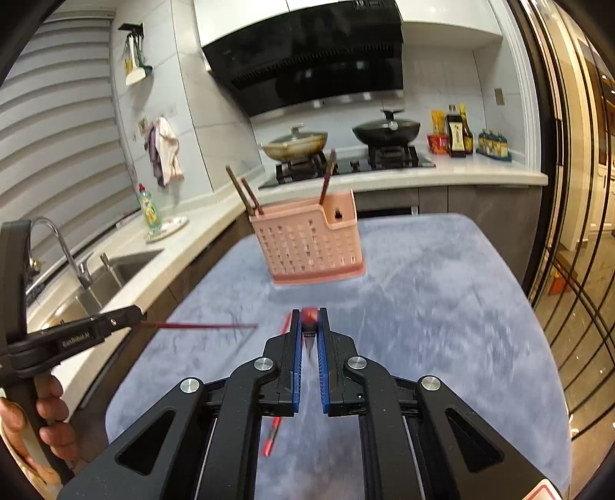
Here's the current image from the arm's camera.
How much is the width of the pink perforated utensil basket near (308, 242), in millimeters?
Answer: ~179 millimeters
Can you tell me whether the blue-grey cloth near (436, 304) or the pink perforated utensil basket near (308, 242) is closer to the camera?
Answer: the blue-grey cloth
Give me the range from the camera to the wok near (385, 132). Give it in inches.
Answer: ~33 inches
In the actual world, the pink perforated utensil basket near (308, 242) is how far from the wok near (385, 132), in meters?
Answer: ~0.72 meters
